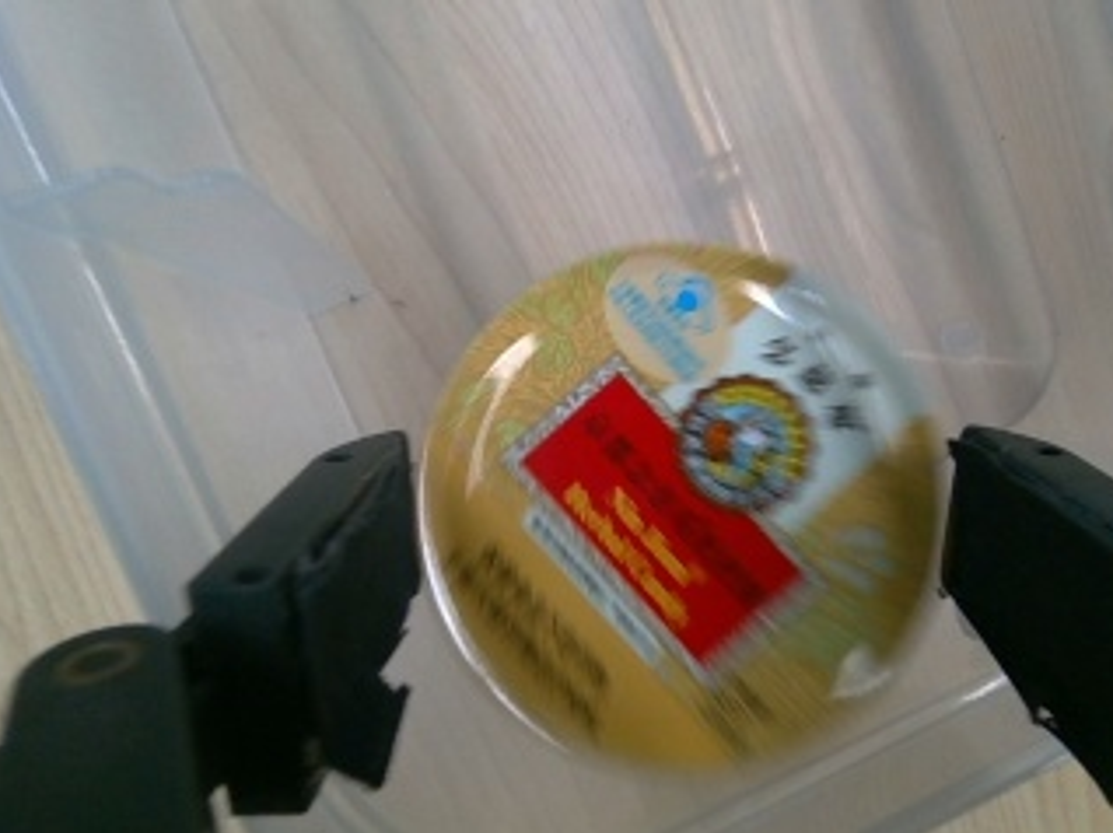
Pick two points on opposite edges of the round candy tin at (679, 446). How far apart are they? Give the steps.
Physical span ~ 5.9 cm
Opposite edges: (679, 246), (679, 764)
Span in the image = 764 - 246 = 518 px
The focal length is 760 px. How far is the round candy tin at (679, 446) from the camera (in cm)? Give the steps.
Depth = focal length * physical span / span in the image = 760 * 5.9 / 518 = 8.7 cm
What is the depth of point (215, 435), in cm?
17.0
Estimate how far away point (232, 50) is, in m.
0.17
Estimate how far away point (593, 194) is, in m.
0.18
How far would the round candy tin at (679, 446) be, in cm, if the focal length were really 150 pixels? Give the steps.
Depth = focal length * physical span / span in the image = 150 * 5.9 / 518 = 1.7 cm
